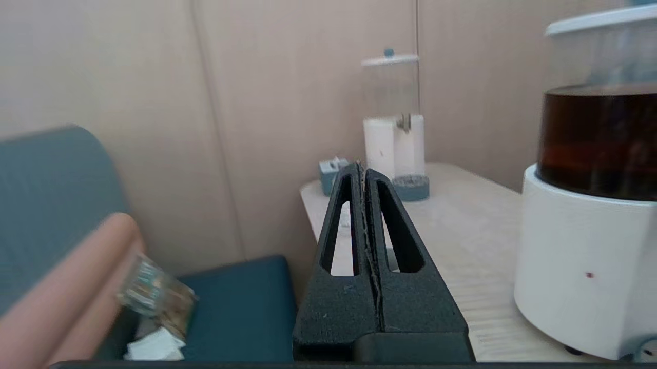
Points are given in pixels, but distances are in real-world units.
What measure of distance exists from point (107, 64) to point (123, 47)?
0.080 m

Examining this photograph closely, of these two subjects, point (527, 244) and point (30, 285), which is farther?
point (30, 285)

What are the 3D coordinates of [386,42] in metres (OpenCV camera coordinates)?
(0.219, -0.576, 1.307)

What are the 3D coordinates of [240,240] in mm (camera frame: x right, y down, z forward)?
(-393, 223, 1457)

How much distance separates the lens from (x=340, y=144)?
1.408 m

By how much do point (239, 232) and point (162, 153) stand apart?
1.471 feet

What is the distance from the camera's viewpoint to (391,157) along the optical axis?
115.8 centimetres

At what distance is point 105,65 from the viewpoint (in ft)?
3.642

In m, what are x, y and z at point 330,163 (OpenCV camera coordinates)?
(0.000, -0.099, 1.302)

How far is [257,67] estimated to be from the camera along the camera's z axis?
4.025 ft

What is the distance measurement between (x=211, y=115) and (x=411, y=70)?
29.20 inches

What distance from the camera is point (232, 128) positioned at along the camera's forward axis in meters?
1.281

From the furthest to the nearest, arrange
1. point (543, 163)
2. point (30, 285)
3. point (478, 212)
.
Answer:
1. point (478, 212)
2. point (30, 285)
3. point (543, 163)

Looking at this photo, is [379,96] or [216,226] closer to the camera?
[379,96]

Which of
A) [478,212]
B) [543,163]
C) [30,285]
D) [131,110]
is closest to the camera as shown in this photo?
[543,163]

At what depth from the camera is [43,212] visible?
808mm

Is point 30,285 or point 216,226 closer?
point 30,285

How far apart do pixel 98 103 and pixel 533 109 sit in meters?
1.779

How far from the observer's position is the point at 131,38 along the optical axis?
43.44 inches

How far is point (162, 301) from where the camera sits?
1024 mm

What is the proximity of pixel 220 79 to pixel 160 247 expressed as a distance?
734 millimetres

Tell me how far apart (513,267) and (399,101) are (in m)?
0.665

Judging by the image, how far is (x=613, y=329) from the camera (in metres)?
0.429
